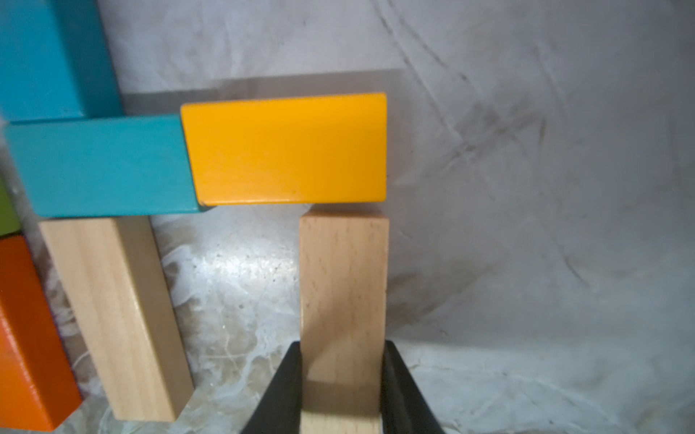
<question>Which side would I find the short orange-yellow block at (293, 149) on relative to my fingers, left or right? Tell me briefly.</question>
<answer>Confirmed: left.</answer>
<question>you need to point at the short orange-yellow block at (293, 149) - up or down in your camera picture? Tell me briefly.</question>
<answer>Up from the camera's view.</answer>
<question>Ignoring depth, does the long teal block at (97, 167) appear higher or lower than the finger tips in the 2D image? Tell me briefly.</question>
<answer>The long teal block at (97, 167) is higher in the 2D image.</answer>
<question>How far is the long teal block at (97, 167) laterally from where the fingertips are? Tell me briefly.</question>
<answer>Just about 8.0 centimetres to the left.</answer>
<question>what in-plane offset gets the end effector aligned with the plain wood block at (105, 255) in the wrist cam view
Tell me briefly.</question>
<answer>Jog 8.7 centimetres to the left and 3.6 centimetres up.</answer>
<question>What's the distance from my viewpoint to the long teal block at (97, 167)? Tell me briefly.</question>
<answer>Close to 7.8 centimetres.</answer>
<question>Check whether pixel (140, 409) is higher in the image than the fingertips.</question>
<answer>No.</answer>
